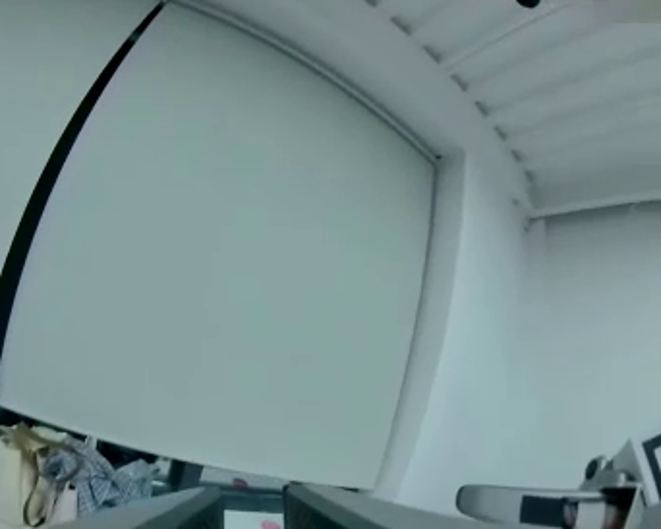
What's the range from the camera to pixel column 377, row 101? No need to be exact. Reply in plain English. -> Looks like 161 centimeters.
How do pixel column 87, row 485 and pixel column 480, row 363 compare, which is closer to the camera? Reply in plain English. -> Pixel column 87, row 485 is closer.
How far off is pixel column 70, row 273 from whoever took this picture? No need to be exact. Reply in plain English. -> The camera is 71 centimeters from pixel column 70, row 273.
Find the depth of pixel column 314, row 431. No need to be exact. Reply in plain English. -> Around 113 centimeters.
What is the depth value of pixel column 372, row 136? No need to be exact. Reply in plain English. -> Looks like 158 centimeters.
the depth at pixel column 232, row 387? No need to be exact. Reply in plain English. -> I'd say 96 centimeters.
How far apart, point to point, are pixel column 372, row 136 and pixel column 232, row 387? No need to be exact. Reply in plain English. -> About 141 centimeters apart.
